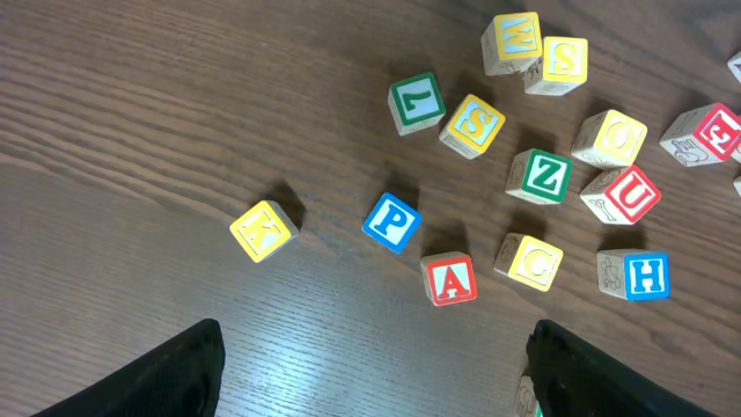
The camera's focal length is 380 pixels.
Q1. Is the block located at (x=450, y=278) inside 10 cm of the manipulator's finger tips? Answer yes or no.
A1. No

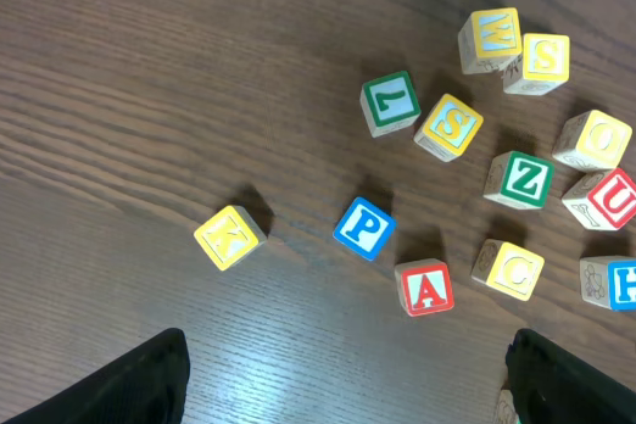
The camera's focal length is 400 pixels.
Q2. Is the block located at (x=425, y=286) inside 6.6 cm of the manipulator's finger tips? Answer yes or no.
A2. No

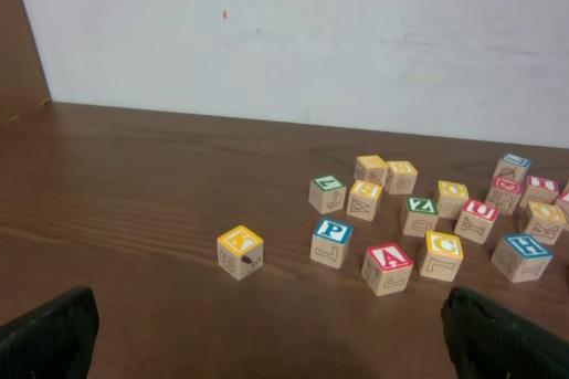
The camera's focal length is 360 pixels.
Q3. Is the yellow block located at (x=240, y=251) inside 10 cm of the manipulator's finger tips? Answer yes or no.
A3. No

